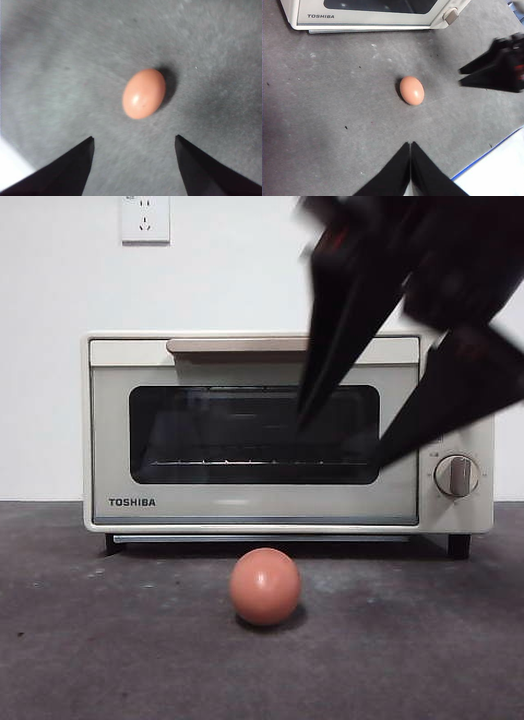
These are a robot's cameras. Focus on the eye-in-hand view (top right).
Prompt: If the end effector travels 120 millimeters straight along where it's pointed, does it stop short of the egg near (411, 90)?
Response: yes

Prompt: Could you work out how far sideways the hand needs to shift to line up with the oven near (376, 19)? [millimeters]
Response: Roughly 66 millimeters to the left for the oven near (376, 19).

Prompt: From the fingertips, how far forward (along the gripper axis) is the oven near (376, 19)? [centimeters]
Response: That'd be 31.0 centimeters.

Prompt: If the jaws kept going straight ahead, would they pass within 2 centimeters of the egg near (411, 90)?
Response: no

